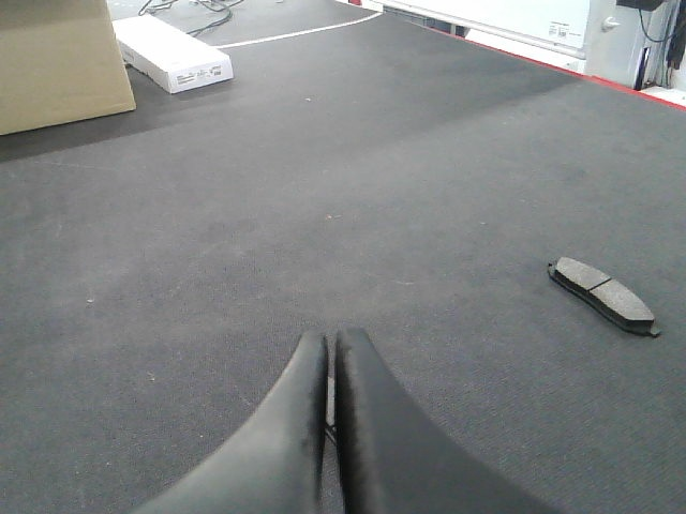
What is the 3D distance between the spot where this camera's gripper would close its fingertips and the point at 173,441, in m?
0.323

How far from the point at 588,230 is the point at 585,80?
0.508 meters

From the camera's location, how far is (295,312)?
503 millimetres

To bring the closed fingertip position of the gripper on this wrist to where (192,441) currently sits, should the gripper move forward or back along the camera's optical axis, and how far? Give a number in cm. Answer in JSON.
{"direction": "forward", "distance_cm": 27.4}

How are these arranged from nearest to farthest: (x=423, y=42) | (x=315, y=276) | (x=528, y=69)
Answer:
(x=315, y=276) → (x=528, y=69) → (x=423, y=42)

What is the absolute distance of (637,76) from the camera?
1.592 meters

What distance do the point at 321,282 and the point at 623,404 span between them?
27.9cm

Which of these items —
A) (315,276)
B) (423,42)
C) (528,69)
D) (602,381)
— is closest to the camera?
(602,381)

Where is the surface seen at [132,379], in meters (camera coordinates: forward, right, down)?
(0.447, -0.167, 0.122)

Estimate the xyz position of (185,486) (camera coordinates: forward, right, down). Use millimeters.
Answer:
(63, -17, 30)

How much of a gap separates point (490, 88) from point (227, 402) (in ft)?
2.548

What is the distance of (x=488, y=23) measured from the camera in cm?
121.7

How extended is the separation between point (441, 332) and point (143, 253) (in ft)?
1.129

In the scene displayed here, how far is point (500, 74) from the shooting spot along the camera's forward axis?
1.032 meters

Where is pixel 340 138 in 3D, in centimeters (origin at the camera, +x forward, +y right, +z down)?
(83.6, 1.5, -15.1)

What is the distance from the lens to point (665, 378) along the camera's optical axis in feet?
1.361

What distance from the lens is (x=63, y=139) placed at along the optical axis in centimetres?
90.0

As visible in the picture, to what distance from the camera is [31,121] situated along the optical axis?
931mm

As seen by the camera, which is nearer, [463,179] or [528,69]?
[463,179]

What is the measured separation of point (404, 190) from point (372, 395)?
610mm

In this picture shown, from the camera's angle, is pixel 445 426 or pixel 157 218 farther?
pixel 157 218

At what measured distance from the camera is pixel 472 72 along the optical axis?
1.056 m

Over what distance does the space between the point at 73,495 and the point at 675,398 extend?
0.440 m

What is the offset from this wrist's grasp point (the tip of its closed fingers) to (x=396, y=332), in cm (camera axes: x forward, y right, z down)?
(35.2, 5.8, 5.8)

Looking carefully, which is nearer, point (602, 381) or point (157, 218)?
point (602, 381)

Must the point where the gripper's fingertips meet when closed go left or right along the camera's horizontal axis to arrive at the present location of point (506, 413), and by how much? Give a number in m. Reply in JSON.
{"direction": "right", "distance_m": 0.131}

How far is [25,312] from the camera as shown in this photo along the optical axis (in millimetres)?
530
